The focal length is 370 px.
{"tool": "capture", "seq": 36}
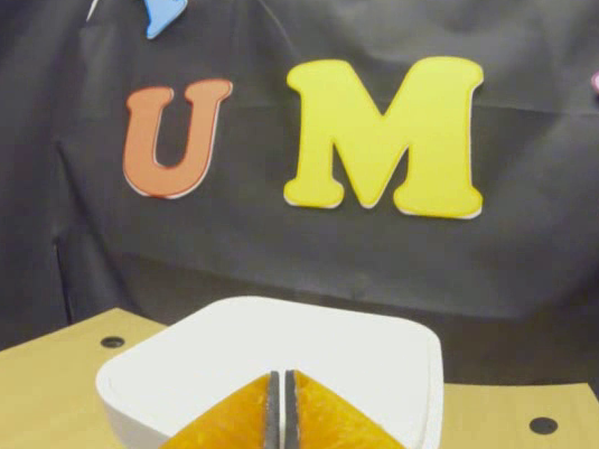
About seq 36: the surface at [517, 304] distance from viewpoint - 50 cm.
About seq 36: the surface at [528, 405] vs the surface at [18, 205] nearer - The surface at [528, 405].
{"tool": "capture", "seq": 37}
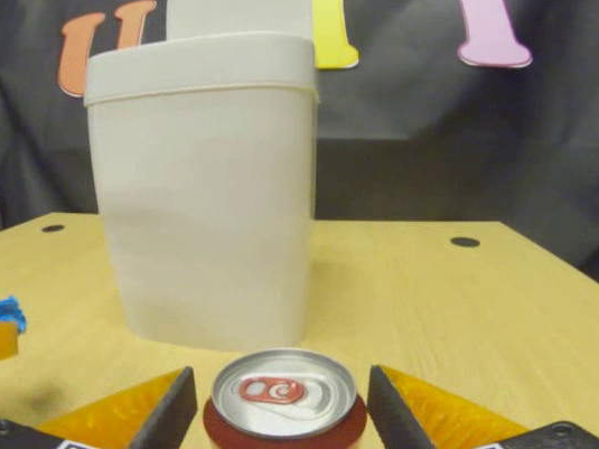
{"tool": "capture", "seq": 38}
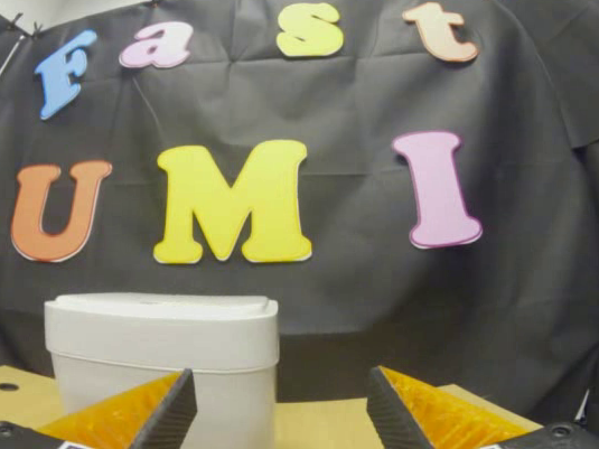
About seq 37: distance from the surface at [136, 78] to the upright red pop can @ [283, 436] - 27 cm.
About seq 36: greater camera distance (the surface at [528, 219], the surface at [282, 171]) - The surface at [282, 171].
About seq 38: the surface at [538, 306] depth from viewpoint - 67 cm.
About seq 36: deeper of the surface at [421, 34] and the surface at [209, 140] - The surface at [209, 140].
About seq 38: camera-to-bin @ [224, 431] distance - 23 cm.
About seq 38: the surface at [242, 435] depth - 23 cm.
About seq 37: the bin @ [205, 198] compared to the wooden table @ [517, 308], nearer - The bin.
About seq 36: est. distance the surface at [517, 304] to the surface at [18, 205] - 125 cm.
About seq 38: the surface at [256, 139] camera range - 81 cm.
